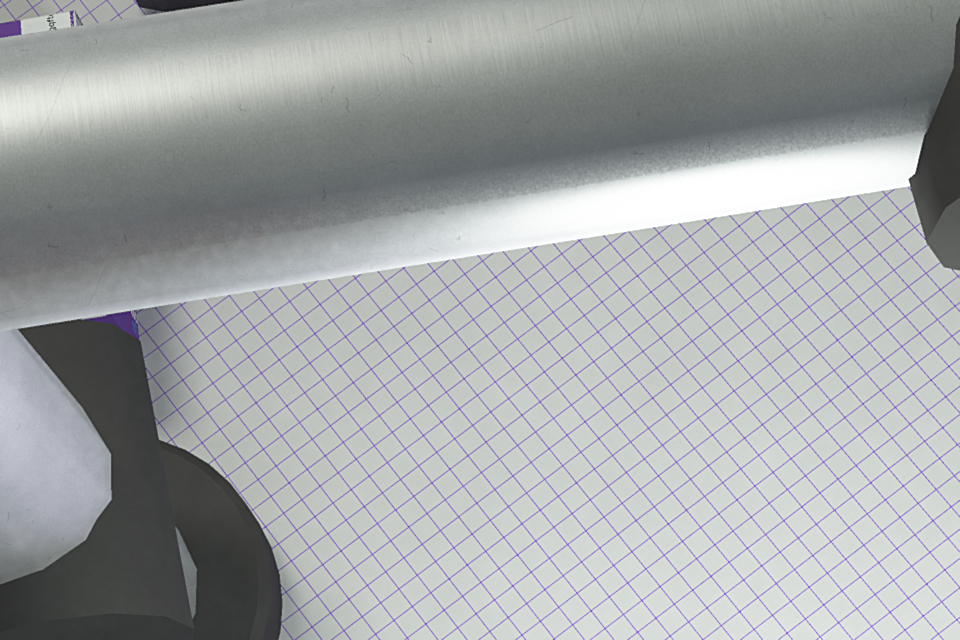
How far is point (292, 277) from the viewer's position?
0.858 metres

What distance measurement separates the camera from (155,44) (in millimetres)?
839

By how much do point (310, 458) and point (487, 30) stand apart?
0.471 m

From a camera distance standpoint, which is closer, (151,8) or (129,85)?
(129,85)

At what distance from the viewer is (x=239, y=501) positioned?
1.242m

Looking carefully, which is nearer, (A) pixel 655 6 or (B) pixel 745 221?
(A) pixel 655 6

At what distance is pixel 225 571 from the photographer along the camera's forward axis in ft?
4.036

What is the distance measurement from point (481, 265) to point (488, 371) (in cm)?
4.7

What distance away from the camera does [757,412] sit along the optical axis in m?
1.263

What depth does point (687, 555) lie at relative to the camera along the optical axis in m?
1.246

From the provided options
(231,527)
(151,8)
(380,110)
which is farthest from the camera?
(151,8)

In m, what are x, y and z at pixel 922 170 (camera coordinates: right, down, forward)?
(0.122, -0.041, 0.853)

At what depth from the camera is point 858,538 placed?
1240mm

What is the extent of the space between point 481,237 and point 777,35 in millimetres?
98

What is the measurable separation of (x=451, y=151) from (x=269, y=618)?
437mm

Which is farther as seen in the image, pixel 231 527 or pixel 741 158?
pixel 231 527

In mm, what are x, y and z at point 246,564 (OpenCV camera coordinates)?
(-93, 97, 1230)

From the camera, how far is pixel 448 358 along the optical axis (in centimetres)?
128.7

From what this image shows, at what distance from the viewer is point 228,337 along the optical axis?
1.302 m

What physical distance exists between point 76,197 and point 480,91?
11.2 centimetres

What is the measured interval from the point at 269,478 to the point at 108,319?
0.094m

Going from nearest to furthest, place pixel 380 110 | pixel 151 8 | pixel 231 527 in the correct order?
1. pixel 380 110
2. pixel 231 527
3. pixel 151 8

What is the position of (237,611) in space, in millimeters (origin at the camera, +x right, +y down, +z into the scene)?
(-96, 115, 1224)
